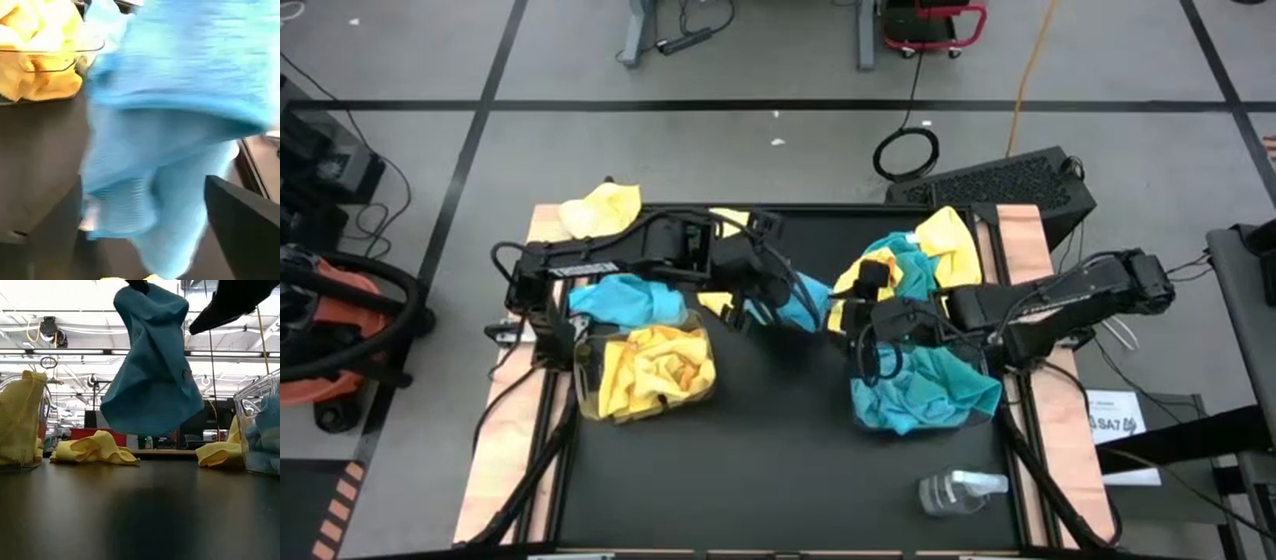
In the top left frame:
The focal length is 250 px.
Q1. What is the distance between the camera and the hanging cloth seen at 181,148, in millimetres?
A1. 109 mm

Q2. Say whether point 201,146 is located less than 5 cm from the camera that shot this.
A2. no

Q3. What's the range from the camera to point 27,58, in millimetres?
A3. 292 mm

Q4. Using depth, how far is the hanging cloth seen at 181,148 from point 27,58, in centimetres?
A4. 25.8 cm

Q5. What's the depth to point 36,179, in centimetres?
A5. 30.8 cm

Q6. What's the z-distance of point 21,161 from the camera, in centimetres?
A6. 31.1 cm

